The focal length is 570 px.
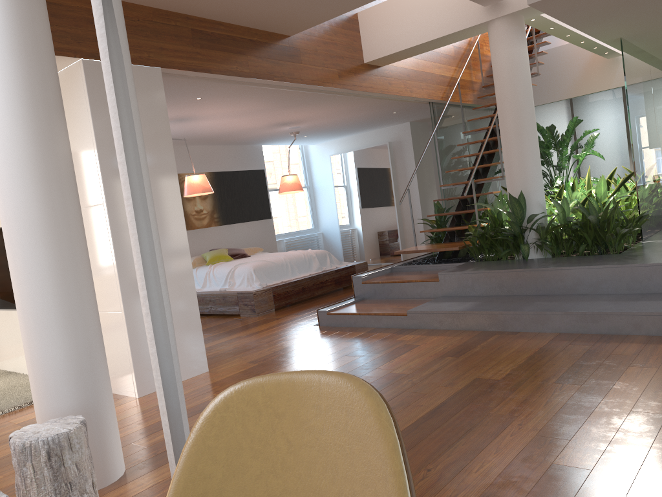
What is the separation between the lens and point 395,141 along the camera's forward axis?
979 centimetres

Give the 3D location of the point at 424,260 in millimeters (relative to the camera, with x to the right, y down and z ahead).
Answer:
(1058, 135, 6495)

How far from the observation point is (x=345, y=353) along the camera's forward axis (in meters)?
4.29

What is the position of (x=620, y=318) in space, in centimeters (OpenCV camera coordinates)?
(189, 45, 374)

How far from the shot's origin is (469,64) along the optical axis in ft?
26.5

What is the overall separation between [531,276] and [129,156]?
3.50 m

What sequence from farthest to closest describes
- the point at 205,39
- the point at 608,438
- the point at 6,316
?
the point at 6,316
the point at 205,39
the point at 608,438

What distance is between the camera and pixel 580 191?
566 centimetres

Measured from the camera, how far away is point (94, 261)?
399 cm

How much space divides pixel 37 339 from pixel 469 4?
466 cm

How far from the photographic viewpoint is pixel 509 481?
2.10 metres

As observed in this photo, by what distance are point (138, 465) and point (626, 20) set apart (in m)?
4.85

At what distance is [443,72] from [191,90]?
3623mm

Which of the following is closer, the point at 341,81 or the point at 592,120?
the point at 341,81

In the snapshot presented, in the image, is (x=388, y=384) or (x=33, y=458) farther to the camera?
(x=388, y=384)

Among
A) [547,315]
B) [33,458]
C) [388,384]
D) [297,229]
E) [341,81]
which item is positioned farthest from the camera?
[297,229]

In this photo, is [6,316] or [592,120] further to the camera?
[592,120]

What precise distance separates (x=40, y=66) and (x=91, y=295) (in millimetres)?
1008

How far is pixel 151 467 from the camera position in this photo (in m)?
2.68

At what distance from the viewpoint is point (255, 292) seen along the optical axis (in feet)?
21.2

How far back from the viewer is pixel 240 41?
4.80 m

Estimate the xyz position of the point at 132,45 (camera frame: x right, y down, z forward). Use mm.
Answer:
(-1391, -1418, 4012)

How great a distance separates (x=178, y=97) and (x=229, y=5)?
1419mm
